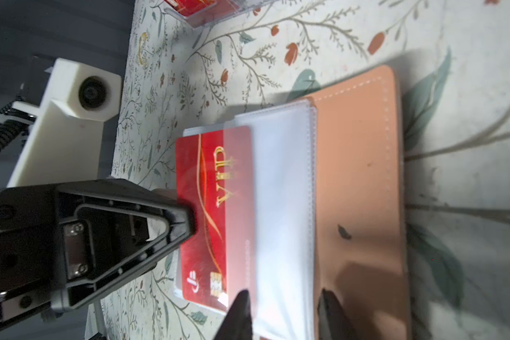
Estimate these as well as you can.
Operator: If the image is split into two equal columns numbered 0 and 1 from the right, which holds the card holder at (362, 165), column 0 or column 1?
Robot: column 0
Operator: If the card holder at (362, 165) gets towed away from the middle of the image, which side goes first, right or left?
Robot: right
